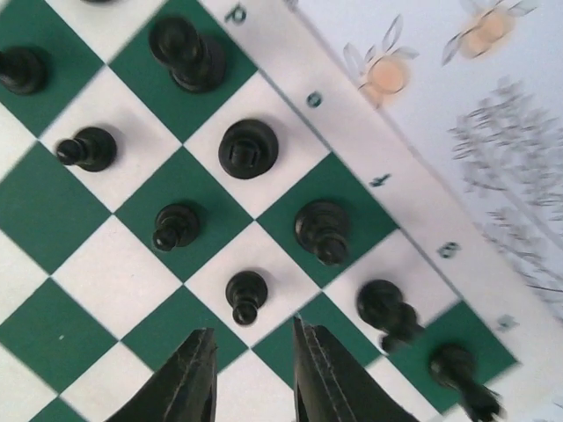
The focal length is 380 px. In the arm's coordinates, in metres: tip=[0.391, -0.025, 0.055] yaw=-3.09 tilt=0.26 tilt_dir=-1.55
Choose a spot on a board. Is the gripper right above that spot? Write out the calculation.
Board: pixel (39, 309)
Spot straight below the gripper: (262, 290)
Error right in the picture: about -0.089 m
Error up in the picture: about -0.012 m
Picture right, in the arm's axes = (cos(yaw), sin(yaw)) = (cos(-3.09), sin(-3.09)) = (-0.999, -0.052)
Picture up, in the arm's axes = (-sin(yaw), cos(yaw)) = (0.052, -0.999)
Move = error right * picture right + error up * picture up = -0.089 * (-0.999, -0.052) + (-0.012) * (0.052, -0.999) = (0.088, 0.017) m
New position = tip + move = (0.391, -0.025) + (0.088, 0.017) = (0.479, -0.008) m
Distance to move = sqrt(0.088^2 + 0.017^2) = 0.090 m
Lined up (within 0.02 m)? 0.090 >= 0.02, so no
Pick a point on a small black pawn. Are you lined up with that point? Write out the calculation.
Small black pawn: pixel (15, 65)
Spot straight below the gripper: (262, 290)
Error right in the picture: about -0.077 m
Error up in the picture: about 0.077 m
Picture right, in the arm's axes = (cos(yaw), sin(yaw)) = (cos(-3.09), sin(-3.09)) = (-0.999, -0.052)
Picture up, in the arm's axes = (-sin(yaw), cos(yaw)) = (0.052, -0.999)
Move = error right * picture right + error up * picture up = -0.077 * (-0.999, -0.052) + 0.077 * (0.052, -0.999) = (0.081, -0.073) m
New position = tip + move = (0.391, -0.025) + (0.081, -0.073) = (0.472, -0.098) m
Distance to move = sqrt(0.081^2 + (-0.073)^2) = 0.109 m
Lined up (within 0.02 m)? 0.109 >= 0.02, so no
